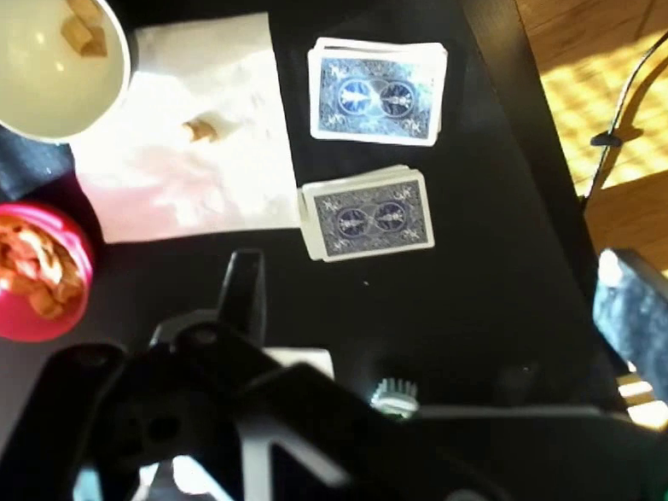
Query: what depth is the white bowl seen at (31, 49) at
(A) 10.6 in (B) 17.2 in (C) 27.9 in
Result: (B) 17.2 in
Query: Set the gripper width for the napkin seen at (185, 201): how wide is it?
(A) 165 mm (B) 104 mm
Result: (A) 165 mm
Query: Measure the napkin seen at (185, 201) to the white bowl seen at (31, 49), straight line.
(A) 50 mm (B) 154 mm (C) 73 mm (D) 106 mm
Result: (B) 154 mm
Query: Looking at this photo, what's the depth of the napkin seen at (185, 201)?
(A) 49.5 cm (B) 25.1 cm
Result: (A) 49.5 cm
